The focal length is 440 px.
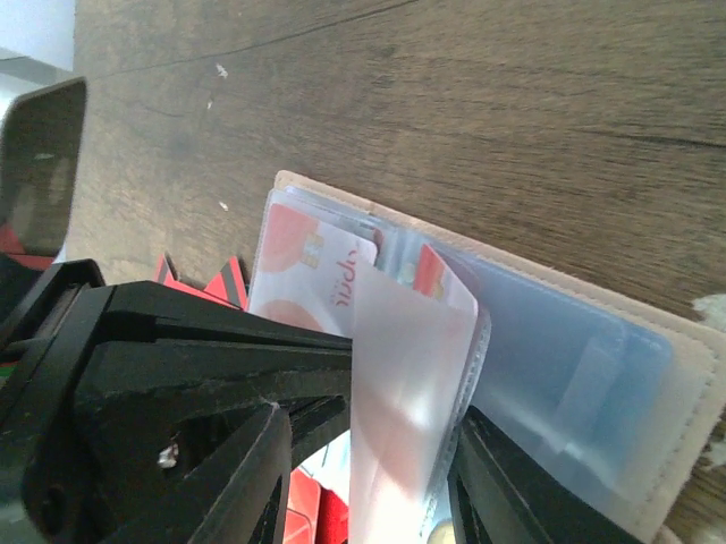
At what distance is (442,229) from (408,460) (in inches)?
2.49

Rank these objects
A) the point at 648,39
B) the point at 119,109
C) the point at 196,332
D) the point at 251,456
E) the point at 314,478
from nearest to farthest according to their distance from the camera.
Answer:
the point at 251,456 → the point at 648,39 → the point at 196,332 → the point at 314,478 → the point at 119,109

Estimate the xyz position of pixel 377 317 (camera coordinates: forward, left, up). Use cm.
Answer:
(13.1, -0.5, -1.4)

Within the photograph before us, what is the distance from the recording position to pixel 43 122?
0.081 meters

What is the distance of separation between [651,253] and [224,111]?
20.7cm

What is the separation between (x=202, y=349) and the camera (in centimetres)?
10.9

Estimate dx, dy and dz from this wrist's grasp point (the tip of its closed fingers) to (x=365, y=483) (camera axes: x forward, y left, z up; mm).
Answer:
(26, 0, -24)

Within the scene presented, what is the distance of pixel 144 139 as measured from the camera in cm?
32.2

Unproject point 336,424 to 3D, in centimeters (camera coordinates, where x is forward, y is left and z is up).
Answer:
(13.1, 0.7, -4.5)

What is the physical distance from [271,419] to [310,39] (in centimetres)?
15.1

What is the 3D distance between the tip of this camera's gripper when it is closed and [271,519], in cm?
2.5

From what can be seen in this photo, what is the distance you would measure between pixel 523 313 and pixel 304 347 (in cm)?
5.9

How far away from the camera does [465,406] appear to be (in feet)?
0.317

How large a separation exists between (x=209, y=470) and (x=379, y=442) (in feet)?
0.202

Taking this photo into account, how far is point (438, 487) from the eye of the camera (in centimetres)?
10.6

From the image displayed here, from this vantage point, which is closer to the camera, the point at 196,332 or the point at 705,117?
the point at 705,117

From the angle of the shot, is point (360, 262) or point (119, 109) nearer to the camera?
point (360, 262)

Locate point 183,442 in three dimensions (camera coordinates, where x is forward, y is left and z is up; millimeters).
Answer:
(113, 46, -44)

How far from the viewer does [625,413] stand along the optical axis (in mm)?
90

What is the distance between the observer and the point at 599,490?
0.304 feet

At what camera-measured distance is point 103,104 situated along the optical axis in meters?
0.406

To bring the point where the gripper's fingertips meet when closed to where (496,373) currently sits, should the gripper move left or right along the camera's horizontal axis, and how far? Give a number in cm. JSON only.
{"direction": "right", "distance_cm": 3.2}

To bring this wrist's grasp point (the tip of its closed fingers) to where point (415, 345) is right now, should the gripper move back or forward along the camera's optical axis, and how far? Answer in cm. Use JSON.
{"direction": "forward", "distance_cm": 2.2}

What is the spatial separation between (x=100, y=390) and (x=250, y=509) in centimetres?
4.4

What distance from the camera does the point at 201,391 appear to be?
101 mm

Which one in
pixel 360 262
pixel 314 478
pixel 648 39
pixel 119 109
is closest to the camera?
pixel 648 39
